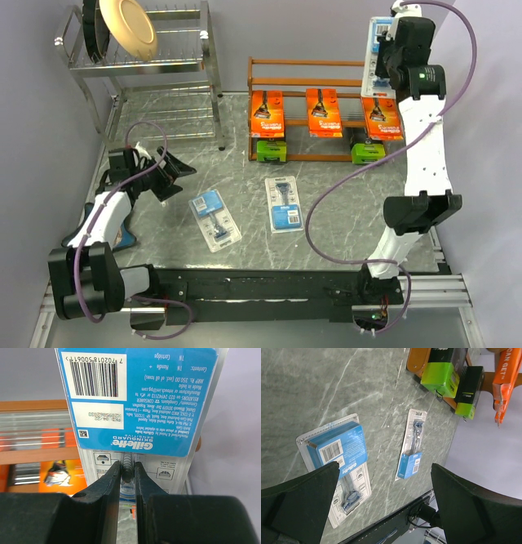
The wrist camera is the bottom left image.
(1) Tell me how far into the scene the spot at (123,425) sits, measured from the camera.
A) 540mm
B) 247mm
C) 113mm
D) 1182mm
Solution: C
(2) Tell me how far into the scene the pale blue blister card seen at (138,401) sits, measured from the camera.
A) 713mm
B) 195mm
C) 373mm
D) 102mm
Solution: D
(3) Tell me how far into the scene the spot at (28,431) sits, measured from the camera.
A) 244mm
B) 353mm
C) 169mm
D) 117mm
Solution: A
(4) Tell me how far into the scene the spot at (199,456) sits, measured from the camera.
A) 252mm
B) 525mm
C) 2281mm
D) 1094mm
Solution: B
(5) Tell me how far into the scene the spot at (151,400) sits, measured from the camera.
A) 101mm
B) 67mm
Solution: A
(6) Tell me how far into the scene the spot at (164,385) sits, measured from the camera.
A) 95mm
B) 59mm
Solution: A
